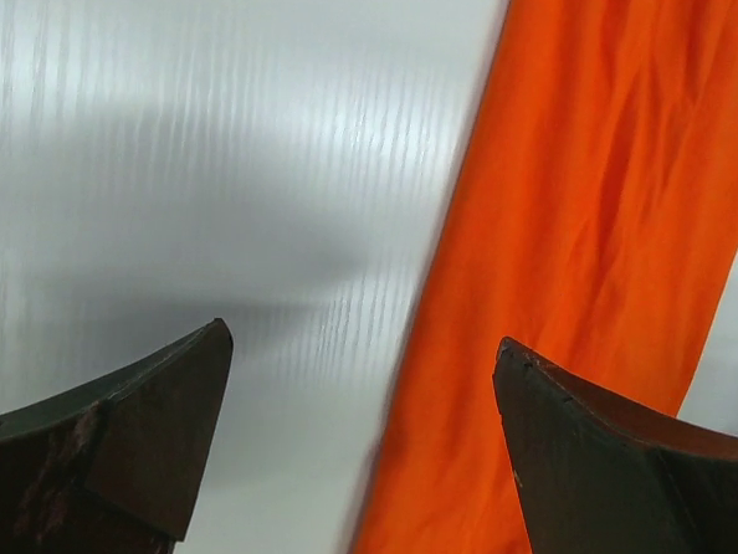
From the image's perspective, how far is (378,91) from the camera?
16.9 cm

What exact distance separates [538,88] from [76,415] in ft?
0.62

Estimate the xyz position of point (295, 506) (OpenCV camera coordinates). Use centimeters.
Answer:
(-3.1, 9.4, 19.8)

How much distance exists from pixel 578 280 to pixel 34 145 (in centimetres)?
21.8

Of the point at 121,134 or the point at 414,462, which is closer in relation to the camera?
the point at 121,134

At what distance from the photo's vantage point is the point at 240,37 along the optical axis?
147mm

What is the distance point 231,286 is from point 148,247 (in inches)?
1.12

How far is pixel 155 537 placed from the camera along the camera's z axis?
0.359ft

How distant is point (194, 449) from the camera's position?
13.2cm

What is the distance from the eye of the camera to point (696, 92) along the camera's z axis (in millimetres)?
232

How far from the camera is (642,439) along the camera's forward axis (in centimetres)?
7.0

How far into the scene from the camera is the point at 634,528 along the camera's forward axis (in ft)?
0.22

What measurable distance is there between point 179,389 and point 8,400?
6.4 cm

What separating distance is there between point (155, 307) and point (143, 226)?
0.085ft

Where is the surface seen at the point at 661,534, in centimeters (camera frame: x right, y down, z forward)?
(3.9, 3.4, 6.3)

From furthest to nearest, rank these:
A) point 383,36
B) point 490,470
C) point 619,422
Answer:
point 490,470
point 383,36
point 619,422

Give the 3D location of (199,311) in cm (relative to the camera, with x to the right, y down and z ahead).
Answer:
(-5.6, 1.1, 16.1)

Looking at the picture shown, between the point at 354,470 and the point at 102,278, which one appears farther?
the point at 354,470

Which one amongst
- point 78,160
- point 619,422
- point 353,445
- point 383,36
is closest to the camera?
point 619,422

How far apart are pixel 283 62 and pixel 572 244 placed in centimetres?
14.7

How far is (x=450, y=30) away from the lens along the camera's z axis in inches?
6.88

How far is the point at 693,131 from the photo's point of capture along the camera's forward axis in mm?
241

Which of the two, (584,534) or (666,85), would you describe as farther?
(666,85)
